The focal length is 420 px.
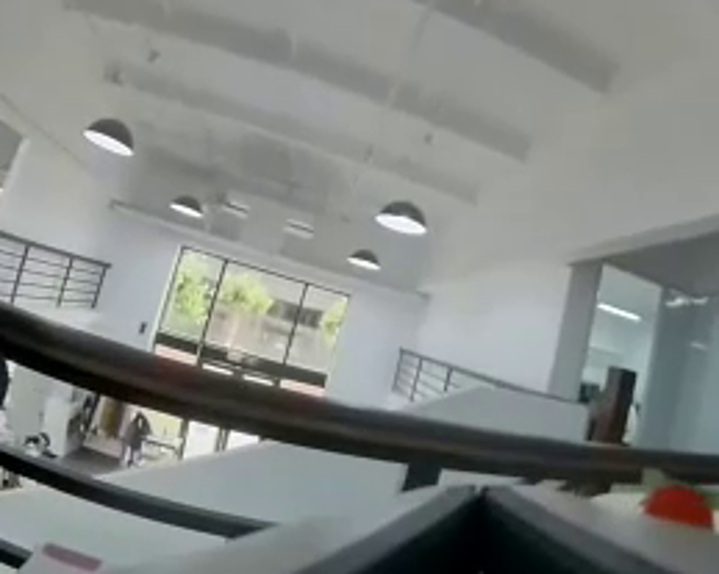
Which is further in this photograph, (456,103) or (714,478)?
(456,103)

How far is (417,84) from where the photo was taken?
12.774 ft

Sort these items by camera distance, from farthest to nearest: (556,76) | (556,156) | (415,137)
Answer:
(415,137) → (556,156) → (556,76)

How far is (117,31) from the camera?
4.02 metres

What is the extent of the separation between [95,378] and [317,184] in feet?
18.19

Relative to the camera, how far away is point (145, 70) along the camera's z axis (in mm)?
4695

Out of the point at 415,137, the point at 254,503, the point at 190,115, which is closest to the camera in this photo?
the point at 254,503

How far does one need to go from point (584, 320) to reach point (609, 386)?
4.066ft

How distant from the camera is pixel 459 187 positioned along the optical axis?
517.4 cm

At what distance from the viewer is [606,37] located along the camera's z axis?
8.259 ft

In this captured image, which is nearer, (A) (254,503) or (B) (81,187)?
(A) (254,503)

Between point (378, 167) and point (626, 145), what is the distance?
299.7 cm

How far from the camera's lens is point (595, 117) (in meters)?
3.11

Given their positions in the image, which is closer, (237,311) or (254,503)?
(254,503)

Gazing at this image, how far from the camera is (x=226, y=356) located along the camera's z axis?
590.0 centimetres

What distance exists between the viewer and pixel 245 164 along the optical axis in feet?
19.38

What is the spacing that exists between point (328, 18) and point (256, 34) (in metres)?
0.90

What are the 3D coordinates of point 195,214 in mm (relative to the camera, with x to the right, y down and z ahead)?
(-2352, -1008, 6016)

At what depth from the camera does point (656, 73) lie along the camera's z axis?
2.37m

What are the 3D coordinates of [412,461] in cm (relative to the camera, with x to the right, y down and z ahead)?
(7.7, 28.6, 65.3)

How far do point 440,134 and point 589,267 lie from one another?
7.080 feet

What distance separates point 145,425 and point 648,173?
6.53m

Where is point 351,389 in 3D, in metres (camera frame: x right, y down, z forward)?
(-0.137, 1.394, 5.702)
